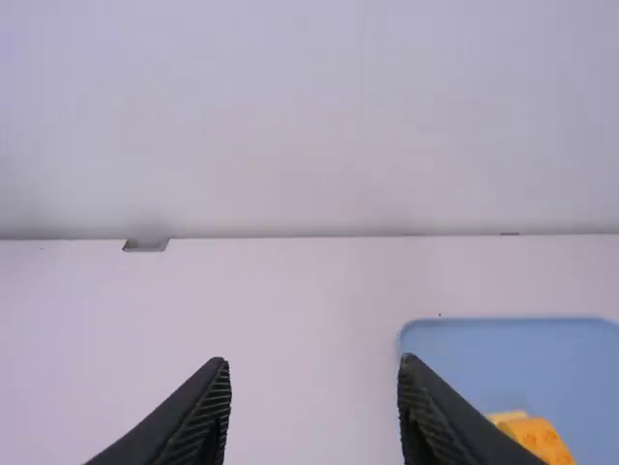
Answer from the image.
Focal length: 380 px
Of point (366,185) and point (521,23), point (366,185) is lower.
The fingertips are 272 millimetres off the table.
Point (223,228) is 0 millimetres above the table.
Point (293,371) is 0 millimetres above the table.
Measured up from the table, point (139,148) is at 140 millimetres.
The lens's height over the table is 356 millimetres.
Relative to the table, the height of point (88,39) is 276 millimetres.
